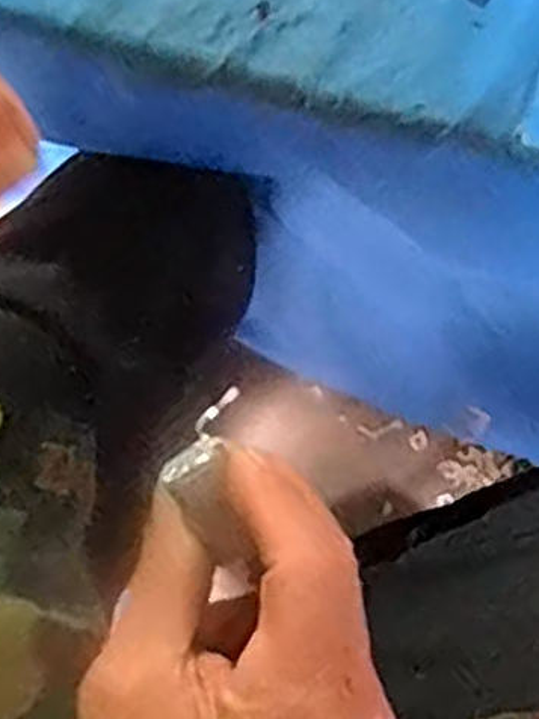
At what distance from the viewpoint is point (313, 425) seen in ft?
3.371

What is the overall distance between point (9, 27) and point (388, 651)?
331 mm

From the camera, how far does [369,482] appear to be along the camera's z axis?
101.7 centimetres

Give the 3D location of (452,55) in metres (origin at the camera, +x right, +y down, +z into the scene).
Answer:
(0.076, -0.126, 0.415)

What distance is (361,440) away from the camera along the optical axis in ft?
3.339

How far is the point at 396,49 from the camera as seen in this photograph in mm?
416

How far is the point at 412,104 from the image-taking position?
410 mm

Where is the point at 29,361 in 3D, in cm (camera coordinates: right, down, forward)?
(-12.0, 0.1, 51.3)

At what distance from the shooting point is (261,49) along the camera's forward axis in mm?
415

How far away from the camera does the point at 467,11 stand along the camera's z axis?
0.421 metres

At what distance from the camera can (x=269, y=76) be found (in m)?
0.411

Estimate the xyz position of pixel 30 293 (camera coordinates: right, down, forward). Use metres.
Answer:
(-0.120, -0.033, 0.517)

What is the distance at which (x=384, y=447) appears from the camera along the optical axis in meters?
1.013
